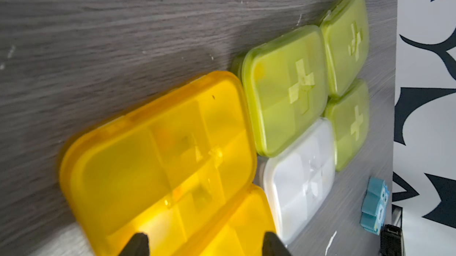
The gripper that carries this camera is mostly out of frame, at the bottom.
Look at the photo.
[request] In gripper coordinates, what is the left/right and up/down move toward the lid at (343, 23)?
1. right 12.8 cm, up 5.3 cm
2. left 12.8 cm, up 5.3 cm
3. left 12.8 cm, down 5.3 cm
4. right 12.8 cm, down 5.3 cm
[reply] 1
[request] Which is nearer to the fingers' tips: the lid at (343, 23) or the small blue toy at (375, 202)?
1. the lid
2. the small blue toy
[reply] 1
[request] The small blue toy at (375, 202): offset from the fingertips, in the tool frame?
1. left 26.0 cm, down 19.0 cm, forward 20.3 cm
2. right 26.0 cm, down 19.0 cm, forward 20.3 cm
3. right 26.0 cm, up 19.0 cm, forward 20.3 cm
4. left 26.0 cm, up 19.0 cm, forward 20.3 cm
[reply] 2
